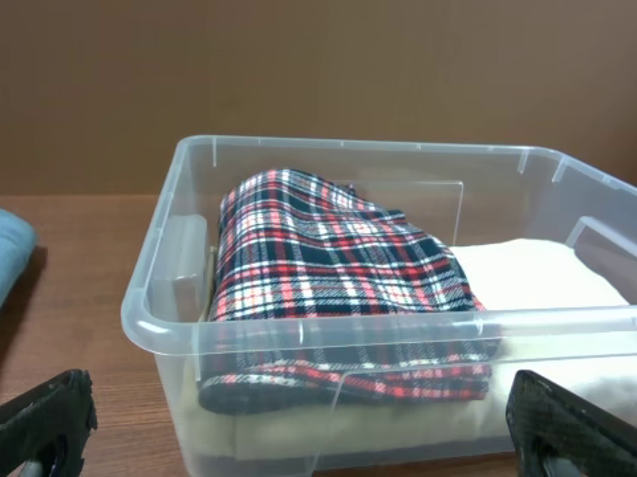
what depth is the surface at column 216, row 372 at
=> 18.5 cm
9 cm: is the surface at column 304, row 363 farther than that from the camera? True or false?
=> true
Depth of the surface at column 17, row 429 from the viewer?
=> 7.0 cm
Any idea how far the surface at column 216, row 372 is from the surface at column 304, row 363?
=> 3.9 cm
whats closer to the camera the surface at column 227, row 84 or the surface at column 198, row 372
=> the surface at column 198, row 372
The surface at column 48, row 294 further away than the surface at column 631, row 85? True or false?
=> false
